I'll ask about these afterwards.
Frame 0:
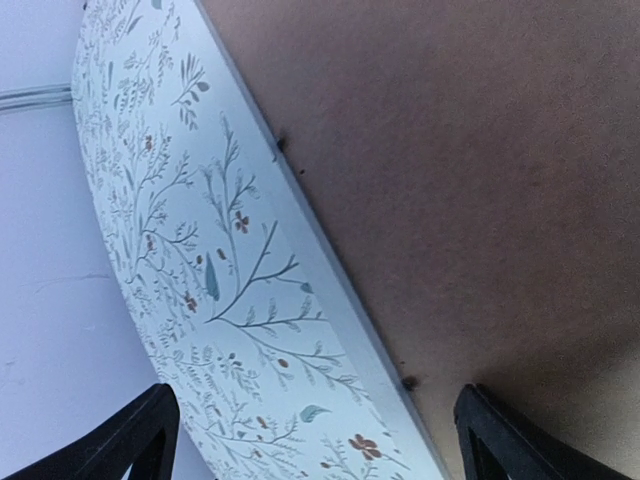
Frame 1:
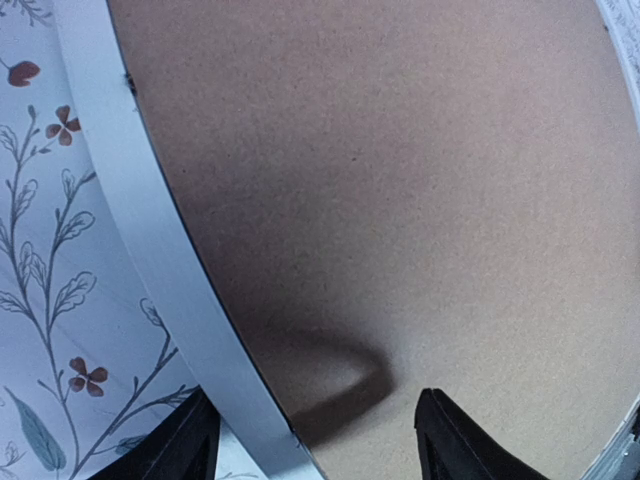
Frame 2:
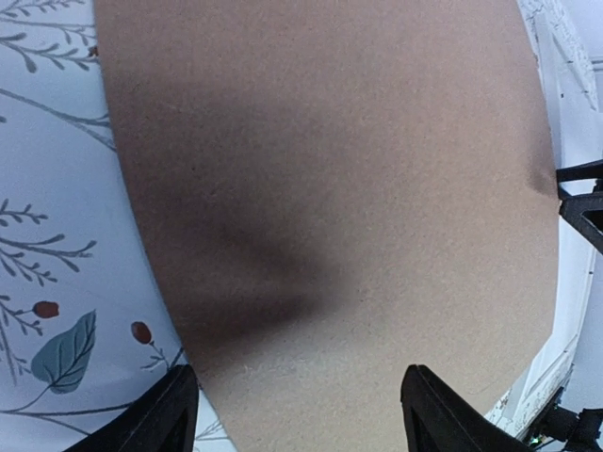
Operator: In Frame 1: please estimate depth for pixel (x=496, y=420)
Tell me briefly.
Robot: Depth: 129 mm.
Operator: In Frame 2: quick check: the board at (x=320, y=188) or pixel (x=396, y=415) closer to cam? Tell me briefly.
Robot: the board at (x=320, y=188)
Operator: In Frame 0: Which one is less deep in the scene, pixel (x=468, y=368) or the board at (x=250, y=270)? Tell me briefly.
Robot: Pixel (x=468, y=368), it seems.
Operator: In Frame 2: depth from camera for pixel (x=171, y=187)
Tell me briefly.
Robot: Somewhere near 89 mm.
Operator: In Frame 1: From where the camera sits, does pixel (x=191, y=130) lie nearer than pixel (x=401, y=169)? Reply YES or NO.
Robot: YES
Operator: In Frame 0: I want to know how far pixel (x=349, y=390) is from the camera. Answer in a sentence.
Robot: It's 148 mm away.
